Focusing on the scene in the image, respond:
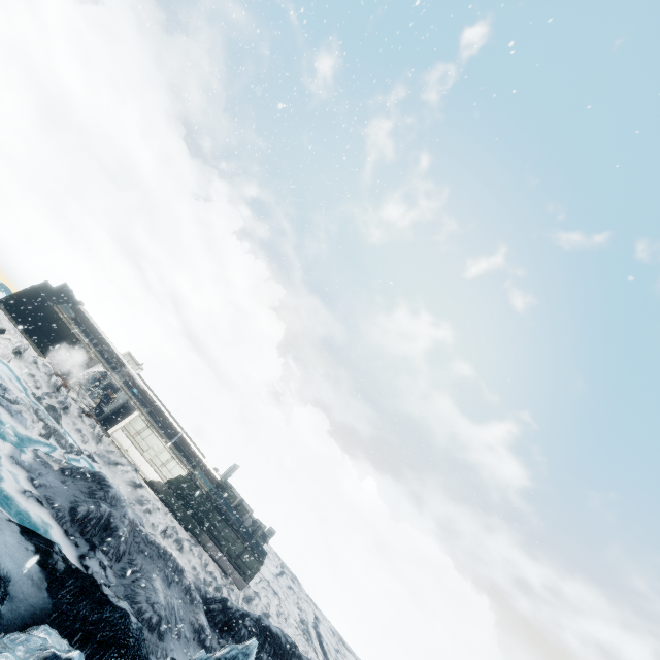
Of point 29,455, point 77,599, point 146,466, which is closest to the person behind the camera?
point 77,599

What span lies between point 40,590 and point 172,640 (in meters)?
7.94

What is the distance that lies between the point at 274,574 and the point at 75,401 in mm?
37568

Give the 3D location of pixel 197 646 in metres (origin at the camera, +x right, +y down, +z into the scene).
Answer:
(-5.95, 14.20, 14.83)

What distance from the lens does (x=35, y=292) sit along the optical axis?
93.3 feet

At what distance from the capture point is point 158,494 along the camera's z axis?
28.6 m

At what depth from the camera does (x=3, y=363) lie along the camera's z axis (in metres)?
21.3

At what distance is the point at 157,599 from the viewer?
12711mm

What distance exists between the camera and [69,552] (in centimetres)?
1168

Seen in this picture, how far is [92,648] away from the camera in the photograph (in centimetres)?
774

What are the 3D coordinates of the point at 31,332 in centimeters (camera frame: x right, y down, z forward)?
(-2498, 22, 2761)

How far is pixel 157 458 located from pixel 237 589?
13642 mm

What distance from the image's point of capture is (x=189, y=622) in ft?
49.9

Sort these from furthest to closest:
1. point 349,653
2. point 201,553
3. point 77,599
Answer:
point 349,653, point 201,553, point 77,599

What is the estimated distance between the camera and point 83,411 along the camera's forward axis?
26531mm

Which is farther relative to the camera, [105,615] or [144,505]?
[144,505]

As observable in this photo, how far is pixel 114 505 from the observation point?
1499 centimetres

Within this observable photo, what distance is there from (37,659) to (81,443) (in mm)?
21048

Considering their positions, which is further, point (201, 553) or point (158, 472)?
point (158, 472)

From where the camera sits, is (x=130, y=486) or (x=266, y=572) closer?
(x=130, y=486)

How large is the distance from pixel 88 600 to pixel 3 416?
444 inches

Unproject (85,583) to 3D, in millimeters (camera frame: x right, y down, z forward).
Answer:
(-6685, 6911, 9008)

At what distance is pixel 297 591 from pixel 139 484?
4049 cm
